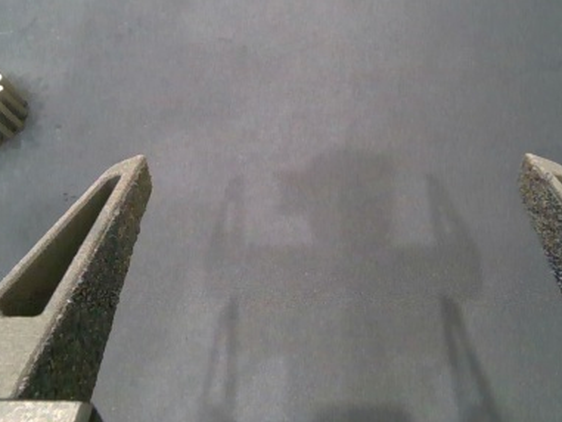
Q: How far is it from the surface at (384, 67) over to the surface at (387, 126) in cm? Digits only.
A: 4.0
Q: What's the distance to the surface at (34, 39) from the camera position in cm? Digits only.
A: 30.5
Q: Estimate how far from the lens the surface at (298, 284) is. Measure in cm. Digits only.
A: 23.3
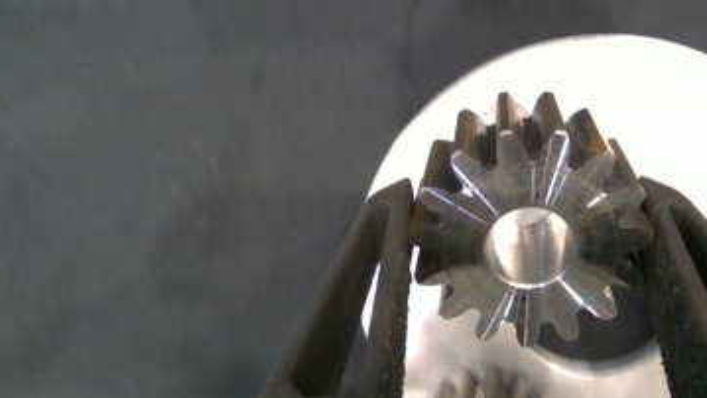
Q: How far is it from the surface at (180, 52) over to the surface at (396, 58) in cm? Digits only.
A: 6.4
Q: What's the distance to the surface at (379, 233) from the camera position in cm? Digits only.
A: 10.7
Q: Estimate how far from the lens the surface at (668, 91) is. Measure in cm. Digits only.
A: 15.6
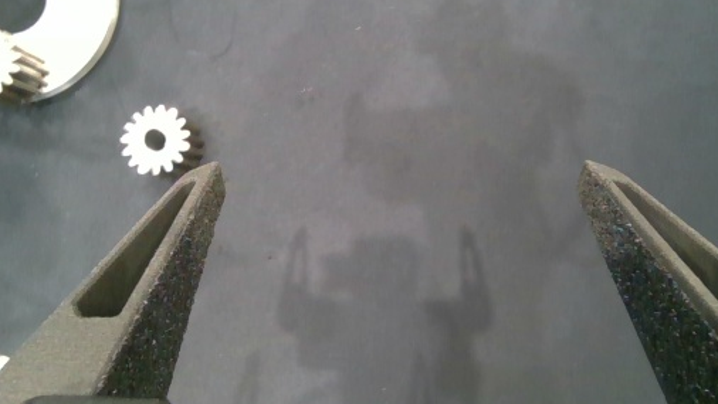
Q: How far is it from the surface at (94, 309) over to the surface at (212, 248) in cm? Digits only.
A: 22.3
Q: What's the distance to the surface at (297, 226) from the camera position in cm? Digits only.
A: 29.9
Q: Estimate how far from the lens the surface at (334, 367) is. Measure in cm. Digits only.
A: 29.3
